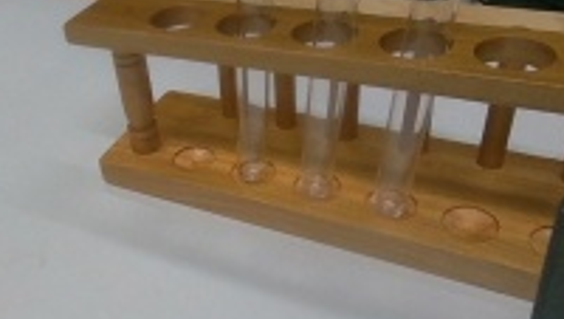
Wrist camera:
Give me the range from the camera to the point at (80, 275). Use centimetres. 24.6 centimeters
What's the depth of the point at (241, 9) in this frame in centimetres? 23.0 centimeters
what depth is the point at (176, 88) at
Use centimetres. 36.2 centimeters
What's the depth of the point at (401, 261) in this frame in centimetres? 24.5 centimeters
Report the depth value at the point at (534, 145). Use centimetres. 30.1 centimeters
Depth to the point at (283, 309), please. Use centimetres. 23.1 centimeters
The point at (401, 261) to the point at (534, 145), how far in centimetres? 9.8 centimeters
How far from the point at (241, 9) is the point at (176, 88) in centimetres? 14.1 centimeters
